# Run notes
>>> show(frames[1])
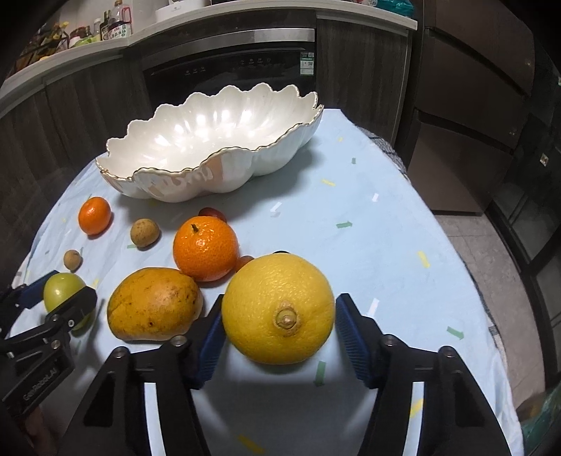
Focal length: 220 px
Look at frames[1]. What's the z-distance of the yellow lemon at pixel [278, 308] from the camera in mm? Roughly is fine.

75 mm.

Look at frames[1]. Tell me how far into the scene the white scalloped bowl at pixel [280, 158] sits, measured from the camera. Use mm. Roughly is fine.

177 mm.

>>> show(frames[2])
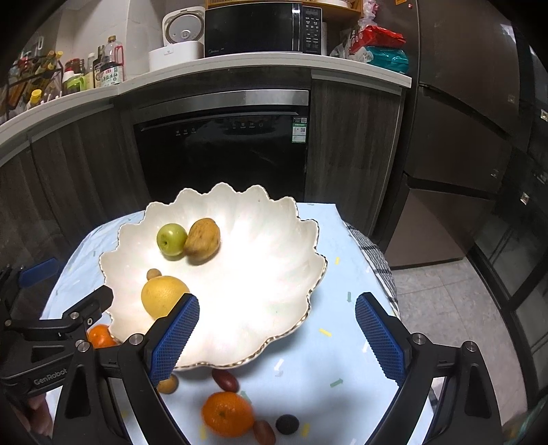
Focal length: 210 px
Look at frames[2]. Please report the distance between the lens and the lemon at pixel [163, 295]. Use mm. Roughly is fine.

188 mm.

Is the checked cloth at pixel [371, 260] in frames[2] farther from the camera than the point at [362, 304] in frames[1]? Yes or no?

Yes.

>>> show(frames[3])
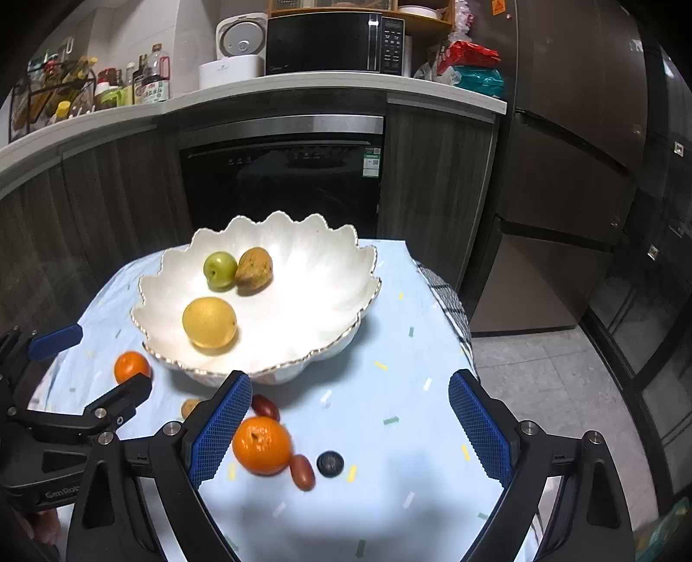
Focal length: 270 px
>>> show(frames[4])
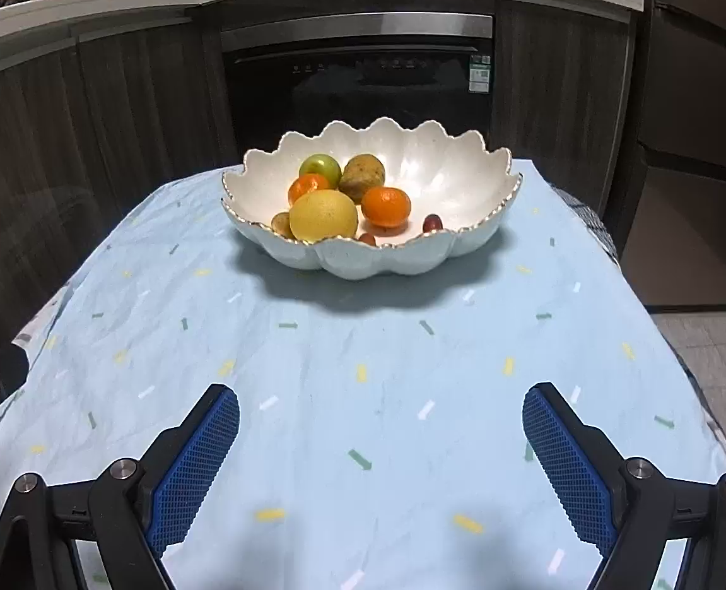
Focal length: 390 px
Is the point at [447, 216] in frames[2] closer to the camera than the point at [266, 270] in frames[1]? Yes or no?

No.

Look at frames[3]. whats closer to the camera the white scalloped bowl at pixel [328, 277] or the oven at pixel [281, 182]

The white scalloped bowl.

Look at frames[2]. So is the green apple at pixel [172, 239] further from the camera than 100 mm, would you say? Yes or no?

Yes.

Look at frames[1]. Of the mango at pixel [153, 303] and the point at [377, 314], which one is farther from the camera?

The point at [377, 314].

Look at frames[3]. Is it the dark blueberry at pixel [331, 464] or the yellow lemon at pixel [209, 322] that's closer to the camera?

The dark blueberry.

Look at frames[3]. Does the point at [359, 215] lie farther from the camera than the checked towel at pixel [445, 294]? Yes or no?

Yes.

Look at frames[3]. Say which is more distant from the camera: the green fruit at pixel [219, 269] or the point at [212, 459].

The green fruit at pixel [219, 269].

